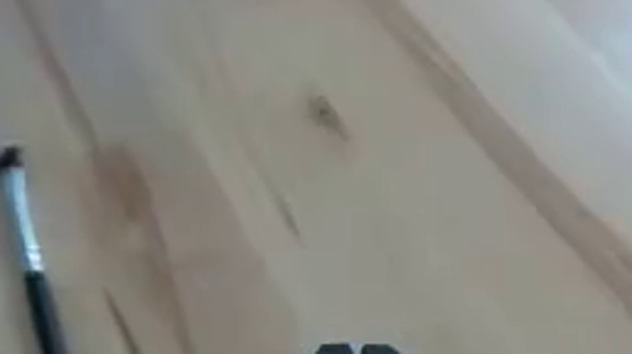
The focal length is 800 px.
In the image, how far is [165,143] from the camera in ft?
0.826

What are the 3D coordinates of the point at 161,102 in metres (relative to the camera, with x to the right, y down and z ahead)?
(-0.051, -0.024, 0.263)

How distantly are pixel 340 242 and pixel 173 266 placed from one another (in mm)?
47

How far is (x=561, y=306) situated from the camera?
0.691 feet

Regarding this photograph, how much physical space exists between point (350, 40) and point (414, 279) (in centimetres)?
9.6

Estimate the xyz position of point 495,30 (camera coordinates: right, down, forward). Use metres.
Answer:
(0.061, -0.049, 0.278)

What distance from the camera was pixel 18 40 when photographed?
28.5cm

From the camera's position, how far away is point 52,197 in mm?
240

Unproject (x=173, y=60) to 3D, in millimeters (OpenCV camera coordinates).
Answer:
(-49, -39, 275)

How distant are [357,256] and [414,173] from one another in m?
0.034

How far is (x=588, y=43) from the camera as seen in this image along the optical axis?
27.2cm

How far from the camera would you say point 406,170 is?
0.791 feet

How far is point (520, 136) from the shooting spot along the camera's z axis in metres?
0.248

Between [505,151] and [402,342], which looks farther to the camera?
[505,151]

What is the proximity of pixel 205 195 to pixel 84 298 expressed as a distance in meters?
0.047

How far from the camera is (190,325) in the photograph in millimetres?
211

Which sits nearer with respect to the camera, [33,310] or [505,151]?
[33,310]

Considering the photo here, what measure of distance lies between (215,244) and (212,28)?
0.091m

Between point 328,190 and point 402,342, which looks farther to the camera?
point 328,190

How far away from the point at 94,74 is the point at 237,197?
7.4 centimetres

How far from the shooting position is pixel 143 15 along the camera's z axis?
0.952 ft
